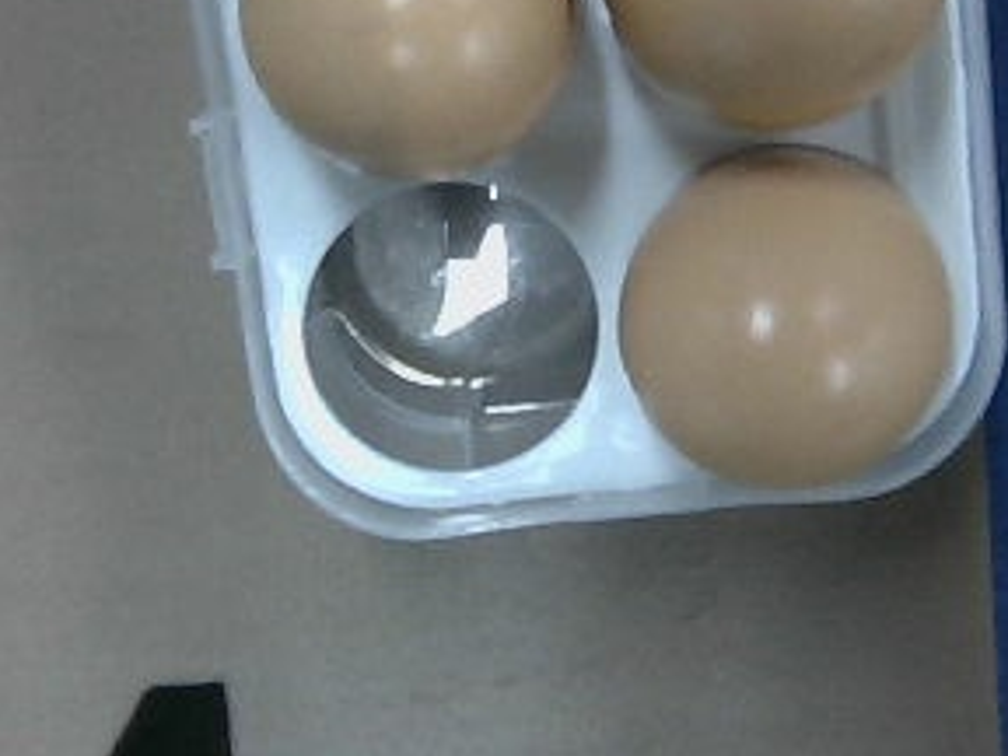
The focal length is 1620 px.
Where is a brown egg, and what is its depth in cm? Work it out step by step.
Position in the image: (785, 306)
Edge pixels: (621, 316), (950, 316)
Span in pixels = 950 - 621 = 329 px
Actual span ≈ 4.1 cm
Depth = focal length × actual span / span in pixels = 1620 × 4.1 / 329 = 20.2 cm
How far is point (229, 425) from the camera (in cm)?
26.1
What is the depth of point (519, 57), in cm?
19.1
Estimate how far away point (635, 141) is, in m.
0.218
